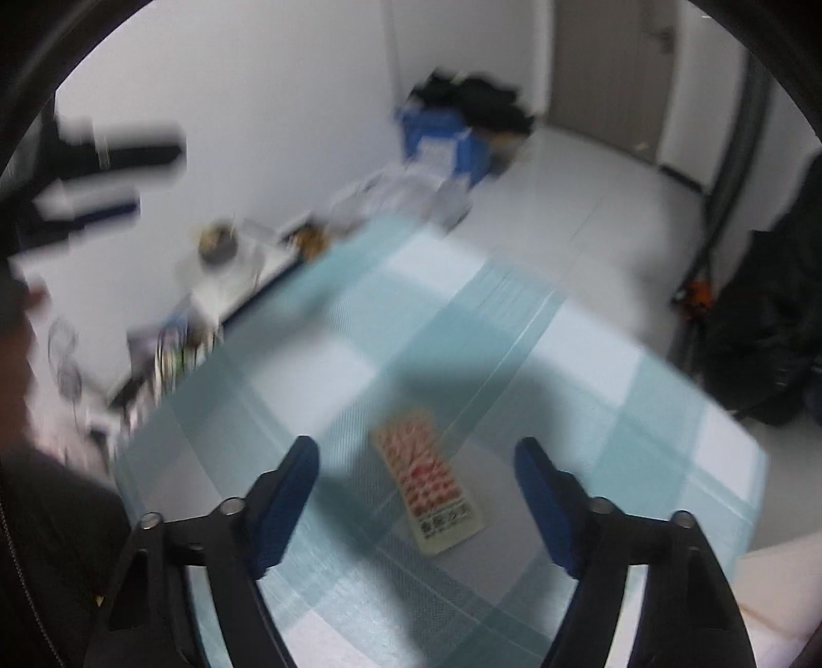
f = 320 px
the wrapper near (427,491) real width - 0.031 meters
